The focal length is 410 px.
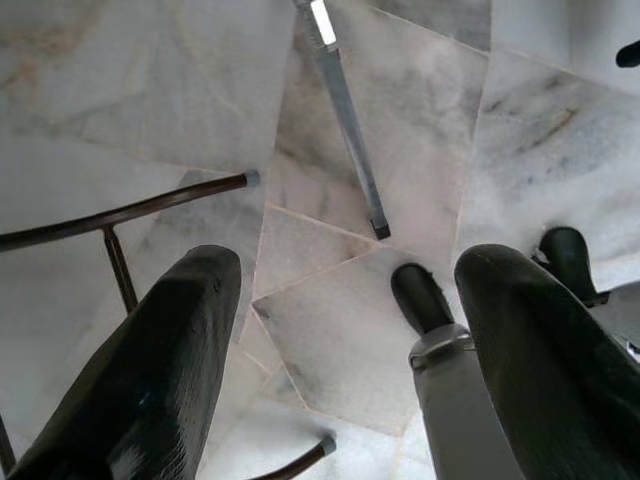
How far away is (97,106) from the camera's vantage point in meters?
0.676

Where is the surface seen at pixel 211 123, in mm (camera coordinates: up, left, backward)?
(190, 185, -664)

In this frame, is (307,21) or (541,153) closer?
(307,21)

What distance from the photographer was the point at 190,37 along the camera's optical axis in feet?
2.149

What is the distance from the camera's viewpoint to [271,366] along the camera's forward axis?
68.6 centimetres

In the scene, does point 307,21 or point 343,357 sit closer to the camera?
point 307,21

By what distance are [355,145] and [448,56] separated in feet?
0.954

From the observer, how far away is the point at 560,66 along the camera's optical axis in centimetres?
62.2

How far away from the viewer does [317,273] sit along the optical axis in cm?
66.9

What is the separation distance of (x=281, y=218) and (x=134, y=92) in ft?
1.049

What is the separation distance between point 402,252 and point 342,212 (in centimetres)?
11.5

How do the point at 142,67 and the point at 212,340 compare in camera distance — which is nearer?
the point at 212,340

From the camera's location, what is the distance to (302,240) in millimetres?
666

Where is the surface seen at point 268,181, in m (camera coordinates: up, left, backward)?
(0.095, 0.092, -0.664)

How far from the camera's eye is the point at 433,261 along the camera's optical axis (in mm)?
655

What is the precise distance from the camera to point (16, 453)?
0.734 m

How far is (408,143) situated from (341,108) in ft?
0.860

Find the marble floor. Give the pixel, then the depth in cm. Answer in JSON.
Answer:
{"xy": [381, 119], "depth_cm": 64.5}
